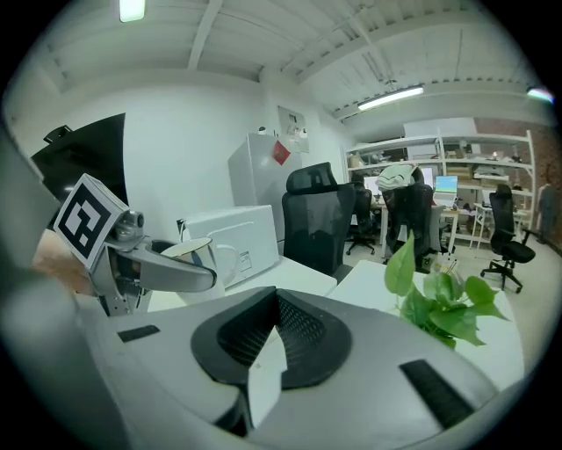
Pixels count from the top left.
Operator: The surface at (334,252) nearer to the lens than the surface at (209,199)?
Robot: Yep.
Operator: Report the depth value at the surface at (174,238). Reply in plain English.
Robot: Looks like 40.5 inches.
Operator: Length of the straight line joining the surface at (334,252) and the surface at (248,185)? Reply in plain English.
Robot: Roughly 29.0 inches.
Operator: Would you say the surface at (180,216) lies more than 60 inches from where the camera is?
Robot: Nope.
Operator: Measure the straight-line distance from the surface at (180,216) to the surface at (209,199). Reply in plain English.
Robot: It's about 12.5 inches.
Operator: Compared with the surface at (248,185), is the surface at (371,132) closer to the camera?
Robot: Nope.
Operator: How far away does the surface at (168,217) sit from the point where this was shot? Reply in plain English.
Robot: It's 38.8 inches away.
